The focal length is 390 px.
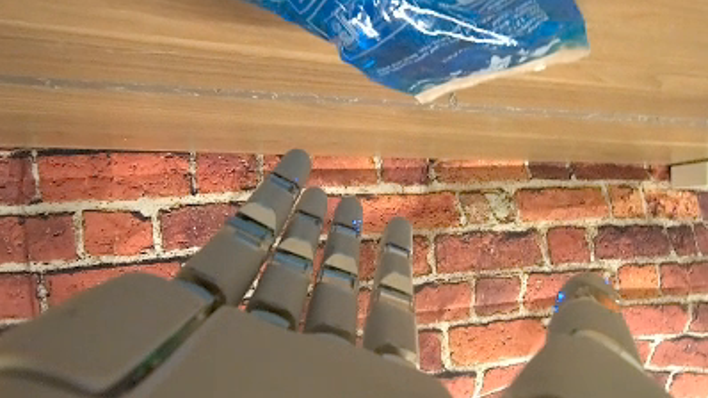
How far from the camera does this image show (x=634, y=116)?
423 millimetres

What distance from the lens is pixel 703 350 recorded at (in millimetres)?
744

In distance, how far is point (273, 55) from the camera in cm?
25.8

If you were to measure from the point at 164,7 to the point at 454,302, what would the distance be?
1.780 feet

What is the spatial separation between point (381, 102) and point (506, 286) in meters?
0.424

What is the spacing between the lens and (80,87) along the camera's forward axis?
312 millimetres

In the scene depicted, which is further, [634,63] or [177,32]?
[634,63]

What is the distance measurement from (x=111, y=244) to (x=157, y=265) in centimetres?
6.5

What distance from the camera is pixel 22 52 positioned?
0.250 meters

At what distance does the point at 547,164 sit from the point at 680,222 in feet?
1.061

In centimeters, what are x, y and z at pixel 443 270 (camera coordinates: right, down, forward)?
(14.6, 10.9, 62.6)

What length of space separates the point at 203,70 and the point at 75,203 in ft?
1.297

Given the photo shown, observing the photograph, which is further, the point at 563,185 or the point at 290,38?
the point at 563,185

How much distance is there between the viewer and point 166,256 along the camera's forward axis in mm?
566

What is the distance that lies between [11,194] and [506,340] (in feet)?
2.441

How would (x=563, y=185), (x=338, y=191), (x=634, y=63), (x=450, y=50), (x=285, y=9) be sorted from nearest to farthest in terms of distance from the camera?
1. (x=285, y=9)
2. (x=450, y=50)
3. (x=634, y=63)
4. (x=338, y=191)
5. (x=563, y=185)

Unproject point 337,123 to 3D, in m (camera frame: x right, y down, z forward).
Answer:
(-0.017, -0.072, 0.426)

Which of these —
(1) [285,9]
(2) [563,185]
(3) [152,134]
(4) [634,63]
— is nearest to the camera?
(1) [285,9]

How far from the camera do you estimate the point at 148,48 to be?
0.250 metres

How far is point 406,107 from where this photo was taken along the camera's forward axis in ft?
1.210

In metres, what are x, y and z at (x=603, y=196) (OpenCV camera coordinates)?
(0.459, -0.002, 0.718)

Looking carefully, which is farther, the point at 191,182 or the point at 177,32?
the point at 191,182

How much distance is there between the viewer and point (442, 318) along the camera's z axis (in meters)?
0.610
